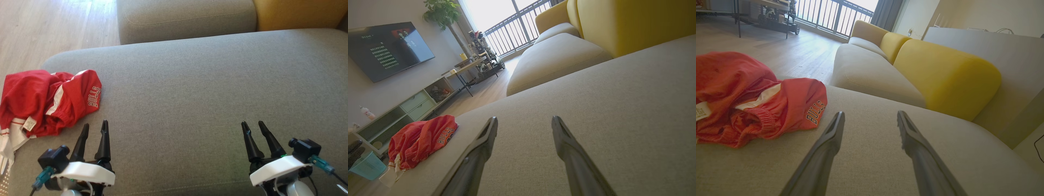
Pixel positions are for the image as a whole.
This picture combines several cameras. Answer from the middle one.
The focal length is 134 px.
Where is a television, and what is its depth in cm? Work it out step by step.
Position in the image: (389, 48)
Edge pixels: (378, 25), (398, 72)
Span in the image = √((398 - 378)² + (72 - 25)²) = 51 px
Real span ≈ 79.9 cm
Depth = focal length · real span / span in the image = 134 · 79.9 / 51 = 209.9 cm
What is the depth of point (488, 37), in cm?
406.5
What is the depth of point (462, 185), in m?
0.060
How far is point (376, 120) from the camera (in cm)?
168.4
